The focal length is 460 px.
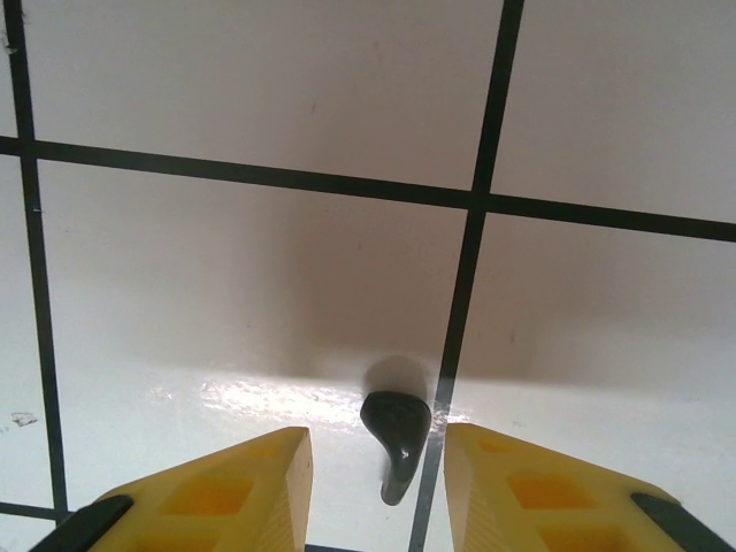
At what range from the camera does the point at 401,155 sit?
3.76 inches

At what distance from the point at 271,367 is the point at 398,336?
0.032 meters

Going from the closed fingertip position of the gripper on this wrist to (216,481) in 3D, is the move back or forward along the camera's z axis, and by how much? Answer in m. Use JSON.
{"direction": "back", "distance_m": 0.023}

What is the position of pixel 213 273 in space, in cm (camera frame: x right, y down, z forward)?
(-3.6, -0.2, 10.5)

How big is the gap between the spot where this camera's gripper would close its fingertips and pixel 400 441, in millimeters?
15

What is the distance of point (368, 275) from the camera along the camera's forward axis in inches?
4.06

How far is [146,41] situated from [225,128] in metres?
0.023

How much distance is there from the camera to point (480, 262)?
101 mm

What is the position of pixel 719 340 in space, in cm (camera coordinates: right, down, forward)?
(8.1, 1.4, 10.3)

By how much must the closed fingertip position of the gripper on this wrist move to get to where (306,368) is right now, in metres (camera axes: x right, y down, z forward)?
(-0.017, -0.013, 0.017)

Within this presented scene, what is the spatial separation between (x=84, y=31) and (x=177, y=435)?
0.095 m

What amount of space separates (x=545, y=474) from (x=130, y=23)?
114 mm

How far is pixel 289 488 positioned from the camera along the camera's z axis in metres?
0.072

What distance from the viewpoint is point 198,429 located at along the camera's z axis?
117 mm

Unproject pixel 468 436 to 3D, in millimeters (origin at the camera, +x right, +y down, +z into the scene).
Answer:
(18, 28, 83)

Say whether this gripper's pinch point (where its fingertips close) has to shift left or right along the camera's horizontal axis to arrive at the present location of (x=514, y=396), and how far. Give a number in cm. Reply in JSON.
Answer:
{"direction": "right", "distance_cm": 3.3}

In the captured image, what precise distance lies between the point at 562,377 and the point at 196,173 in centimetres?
9.6

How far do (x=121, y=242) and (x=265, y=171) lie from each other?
0.125ft

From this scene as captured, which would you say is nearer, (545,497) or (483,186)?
(545,497)

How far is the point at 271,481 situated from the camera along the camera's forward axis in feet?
0.222

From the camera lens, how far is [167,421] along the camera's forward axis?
11.7cm

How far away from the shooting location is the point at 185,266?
105 mm

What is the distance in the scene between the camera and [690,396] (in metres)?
0.107

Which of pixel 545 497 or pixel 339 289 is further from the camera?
pixel 339 289
